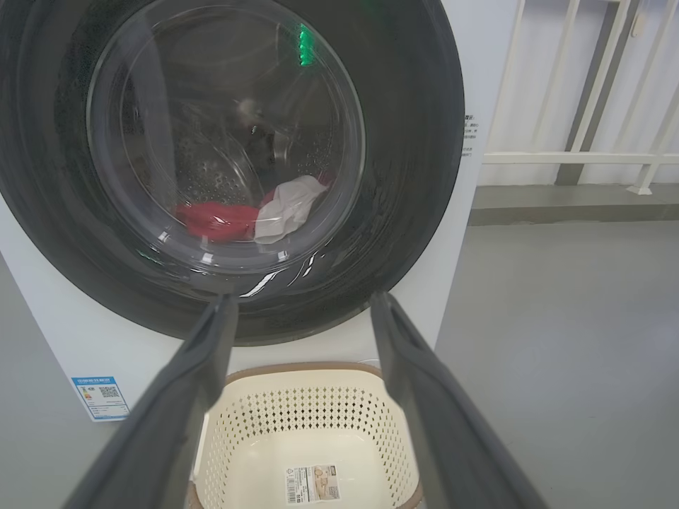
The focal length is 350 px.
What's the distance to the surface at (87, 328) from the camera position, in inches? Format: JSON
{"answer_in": 17.5}

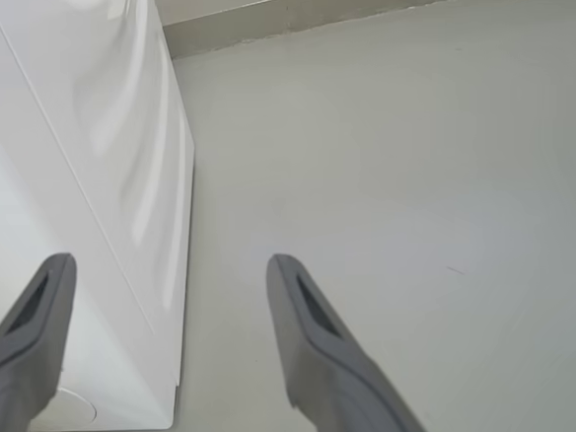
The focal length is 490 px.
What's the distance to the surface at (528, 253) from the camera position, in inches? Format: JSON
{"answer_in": 22.2}

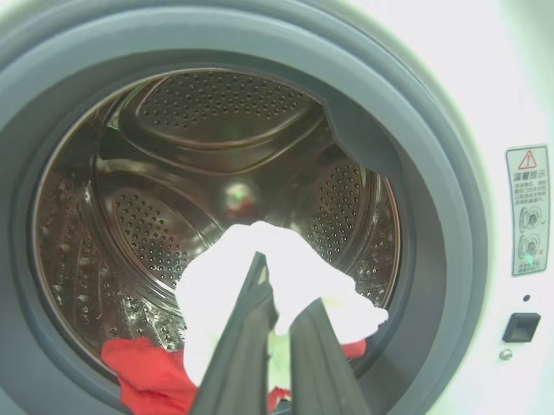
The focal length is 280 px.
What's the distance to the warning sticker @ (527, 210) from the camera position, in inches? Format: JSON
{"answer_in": 5.5}

